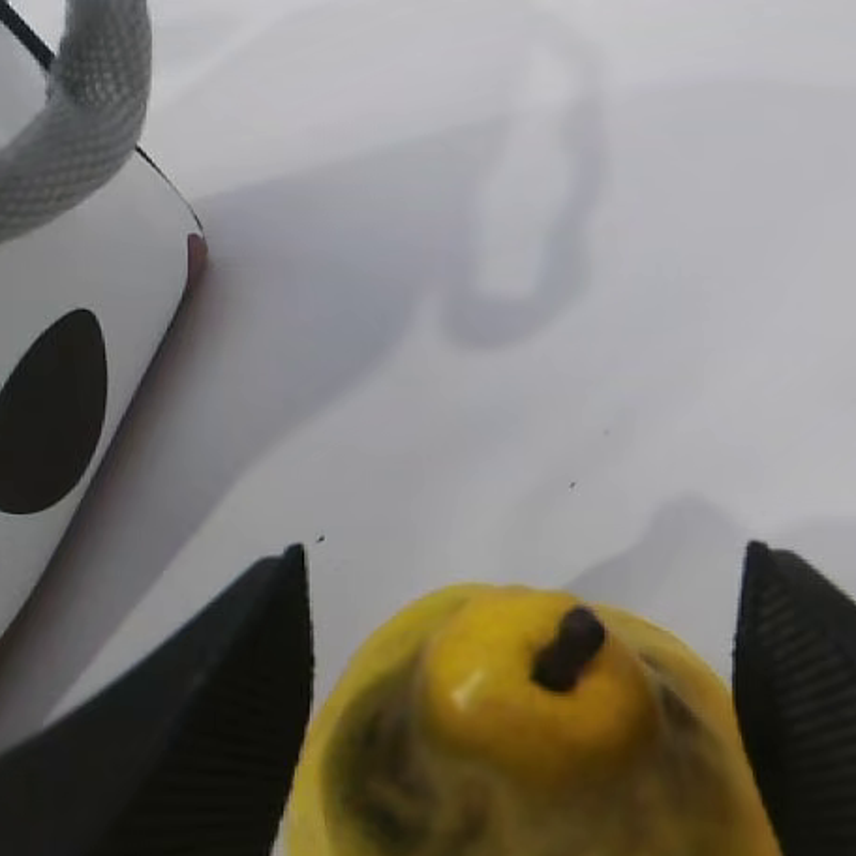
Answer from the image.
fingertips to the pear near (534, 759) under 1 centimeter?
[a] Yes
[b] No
b
